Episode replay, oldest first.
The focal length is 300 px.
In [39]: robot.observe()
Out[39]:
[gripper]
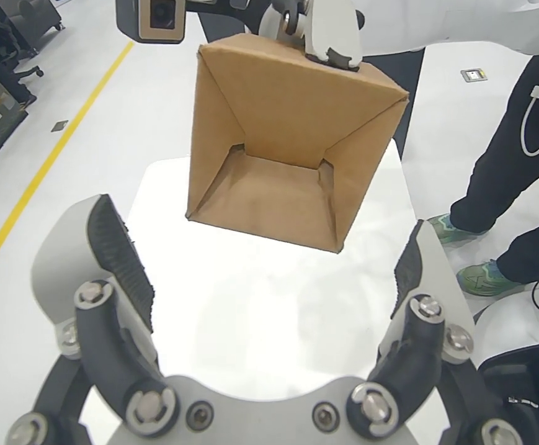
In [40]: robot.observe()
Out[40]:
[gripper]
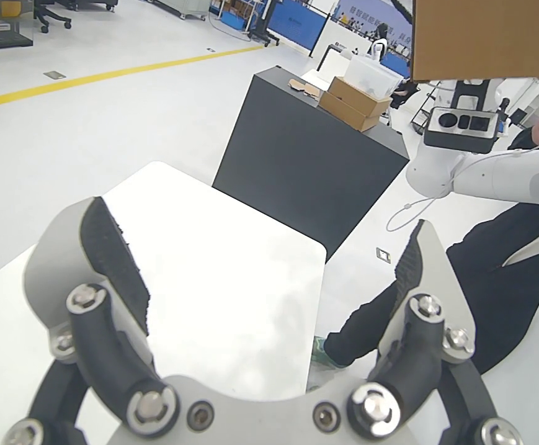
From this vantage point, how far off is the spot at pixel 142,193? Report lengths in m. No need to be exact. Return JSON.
{"value_m": 0.8}
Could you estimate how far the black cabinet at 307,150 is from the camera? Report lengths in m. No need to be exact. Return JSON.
{"value_m": 1.3}
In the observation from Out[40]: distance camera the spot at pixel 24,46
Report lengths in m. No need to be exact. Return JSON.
{"value_m": 2.3}
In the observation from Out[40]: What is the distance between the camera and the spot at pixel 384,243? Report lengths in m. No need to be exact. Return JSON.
{"value_m": 2.4}
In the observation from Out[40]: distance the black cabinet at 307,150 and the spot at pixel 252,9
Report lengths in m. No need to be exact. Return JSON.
{"value_m": 5.8}
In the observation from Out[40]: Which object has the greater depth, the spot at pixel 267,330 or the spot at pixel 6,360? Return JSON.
{"value": "spot at pixel 267,330"}
